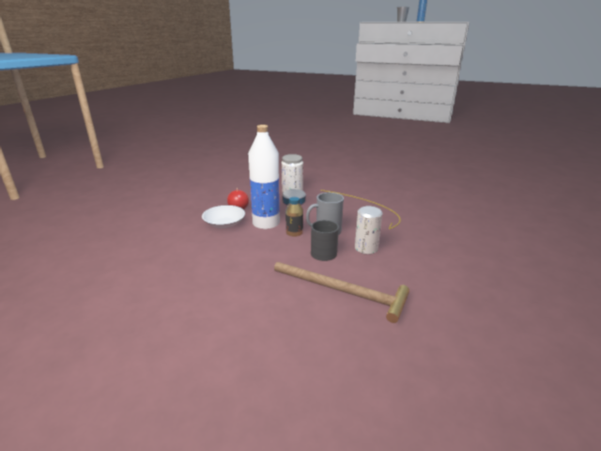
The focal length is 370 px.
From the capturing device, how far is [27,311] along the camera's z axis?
82.2 cm

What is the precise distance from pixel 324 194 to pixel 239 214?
28.9 centimetres

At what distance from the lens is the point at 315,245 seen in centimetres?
99.9

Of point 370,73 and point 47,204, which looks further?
point 370,73

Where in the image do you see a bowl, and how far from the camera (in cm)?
[223, 216], 123.0 cm

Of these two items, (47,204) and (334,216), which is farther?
(47,204)

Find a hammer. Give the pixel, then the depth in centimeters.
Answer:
(351, 289), 86.7 centimeters

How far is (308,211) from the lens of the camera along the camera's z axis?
109.9 centimetres

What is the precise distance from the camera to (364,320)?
80.3 cm

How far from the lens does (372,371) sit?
2.242 feet

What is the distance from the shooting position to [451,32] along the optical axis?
2.30m

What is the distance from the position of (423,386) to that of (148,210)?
102.7 centimetres

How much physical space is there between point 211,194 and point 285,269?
23.95 inches

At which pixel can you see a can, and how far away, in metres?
[368,229], 1.000 metres

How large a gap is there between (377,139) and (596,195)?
1065mm

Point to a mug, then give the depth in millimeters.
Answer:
(328, 209), 1083 millimeters

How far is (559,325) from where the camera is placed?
0.79 m

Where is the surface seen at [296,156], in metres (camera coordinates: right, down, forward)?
(-0.016, -0.257, 1.375)

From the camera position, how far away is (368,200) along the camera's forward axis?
53.59 inches

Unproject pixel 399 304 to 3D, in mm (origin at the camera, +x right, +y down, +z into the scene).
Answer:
(217, 174, 812)

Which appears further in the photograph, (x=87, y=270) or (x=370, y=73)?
(x=370, y=73)
